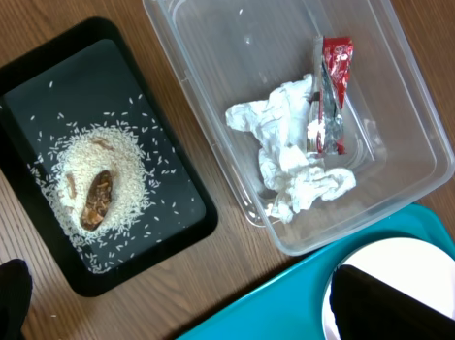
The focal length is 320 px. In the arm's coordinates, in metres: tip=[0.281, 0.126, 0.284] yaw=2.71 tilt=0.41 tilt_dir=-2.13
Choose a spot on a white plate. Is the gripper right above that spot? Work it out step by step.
White plate: at (405, 262)
Where the gripper would land: (168, 182)
Offset right in the picture ≈ 0.300 m
Offset up in the picture ≈ -0.100 m
Picture right, in the arm's axes = (cos(yaw), sin(yaw)) = (cos(2.71), sin(2.71)) = (-0.908, 0.418)
Picture up, in the arm's axes = (-sin(yaw), cos(yaw)) = (-0.418, -0.908)
Move = offset right × picture right + offset up × picture up = 0.300 × (-0.908, 0.418) + (-0.100) × (-0.418, -0.908) = (-0.231, 0.216) m
New position = tip + move = (0.281, 0.126) + (-0.231, 0.216) = (0.050, 0.342) m
Length of the move = √((-0.231)² + 0.216²) = 0.316 m
Lined up (within 0.02 m)? 0.316 ≥ 0.02, so no
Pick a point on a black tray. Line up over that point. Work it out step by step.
Black tray: at (82, 62)
Where the gripper would land: (168, 182)
Offset right in the picture ≈ -0.101 m
Offset up in the picture ≈ 0.141 m
Picture right, in the arm's axes = (cos(yaw), sin(yaw)) = (cos(2.71), sin(2.71)) = (-0.908, 0.418)
Picture up, in the arm's axes = (-sin(yaw), cos(yaw)) = (-0.418, -0.908)
Move = offset right × picture right + offset up × picture up = -0.101 × (-0.908, 0.418) + 0.141 × (-0.418, -0.908) = (0.033, -0.170) m
New position = tip + move = (0.281, 0.126) + (0.033, -0.170) = (0.314, -0.044) m
Length of the move = √(0.033² + (-0.170)²) = 0.173 m
Lined up already (within 0.02 m)? 0.173 ≥ 0.02, so no
